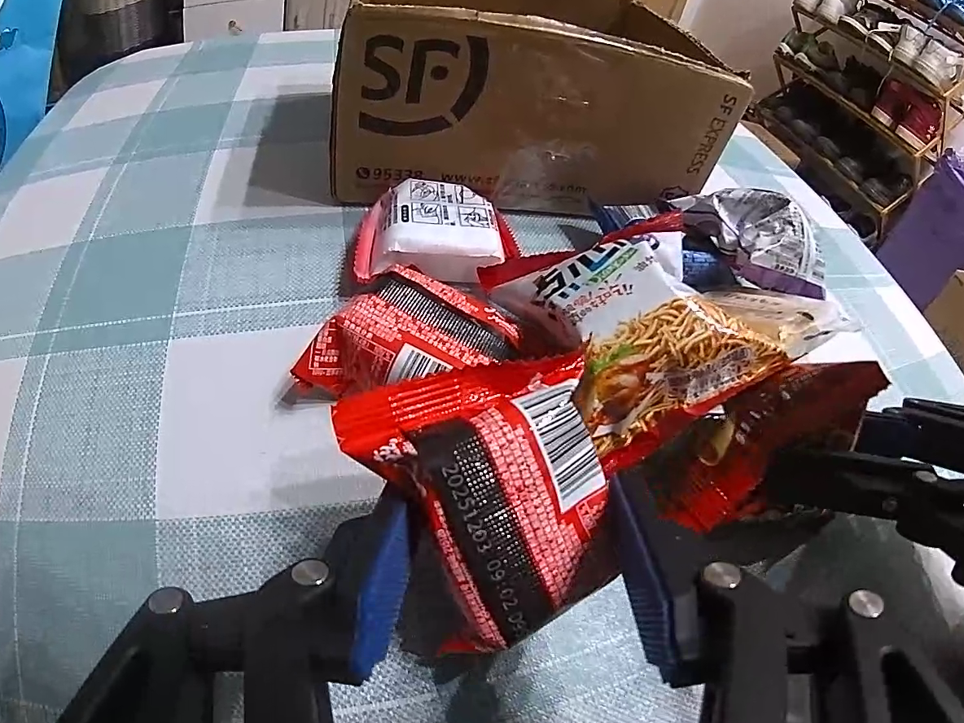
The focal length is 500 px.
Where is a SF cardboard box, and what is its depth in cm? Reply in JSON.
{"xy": [524, 89], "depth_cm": 25.3}
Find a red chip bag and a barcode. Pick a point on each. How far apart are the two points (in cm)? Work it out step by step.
Red chip bag: at (492, 446), depth ≈ 10.2 cm
Barcode: at (556, 423), depth ≈ 11.0 cm
Offset in the image plane ≈ 1.4 cm
Depth offset = 11.0 − 10.2 = 0.8 cm
Straight-line distance = √(offset in the image plane² + depth offset²) = √(1.4² + 0.8²) = 1.6 cm
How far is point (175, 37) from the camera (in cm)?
152.3
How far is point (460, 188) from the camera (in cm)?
28.9
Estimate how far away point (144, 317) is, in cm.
21.7
